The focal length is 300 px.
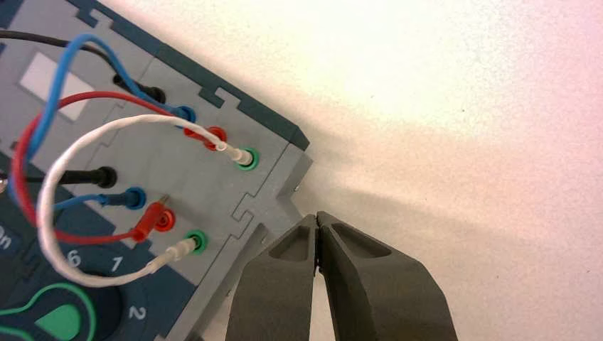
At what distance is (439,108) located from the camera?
0.795 feet

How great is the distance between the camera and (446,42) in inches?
9.59

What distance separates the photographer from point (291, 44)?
259 mm

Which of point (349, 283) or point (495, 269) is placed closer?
point (349, 283)

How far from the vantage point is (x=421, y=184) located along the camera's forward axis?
242 mm

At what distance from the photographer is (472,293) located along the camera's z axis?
234 millimetres

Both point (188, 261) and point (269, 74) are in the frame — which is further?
point (269, 74)

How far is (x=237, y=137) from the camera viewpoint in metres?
0.17

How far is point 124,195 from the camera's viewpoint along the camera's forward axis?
172mm

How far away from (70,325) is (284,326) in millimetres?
156

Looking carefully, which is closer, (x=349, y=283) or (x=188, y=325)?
(x=349, y=283)

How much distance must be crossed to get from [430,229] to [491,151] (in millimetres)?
78

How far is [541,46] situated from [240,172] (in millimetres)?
252

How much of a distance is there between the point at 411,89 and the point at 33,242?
287mm

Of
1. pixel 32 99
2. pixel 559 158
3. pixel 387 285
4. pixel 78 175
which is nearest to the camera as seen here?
pixel 387 285

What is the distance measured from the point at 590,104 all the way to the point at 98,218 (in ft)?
1.17

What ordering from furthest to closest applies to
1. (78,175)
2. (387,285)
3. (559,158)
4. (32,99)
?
1. (559,158)
2. (32,99)
3. (78,175)
4. (387,285)

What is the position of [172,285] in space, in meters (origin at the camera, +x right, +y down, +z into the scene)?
(-0.072, 0.066, 0.174)

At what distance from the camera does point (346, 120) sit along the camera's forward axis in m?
0.25

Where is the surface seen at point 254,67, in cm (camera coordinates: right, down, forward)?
(-3.7, -9.1, 26.3)

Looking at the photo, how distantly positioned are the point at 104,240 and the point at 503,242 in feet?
0.91

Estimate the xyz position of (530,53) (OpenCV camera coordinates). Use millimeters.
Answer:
(184, -93, 235)

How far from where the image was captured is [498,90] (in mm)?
237
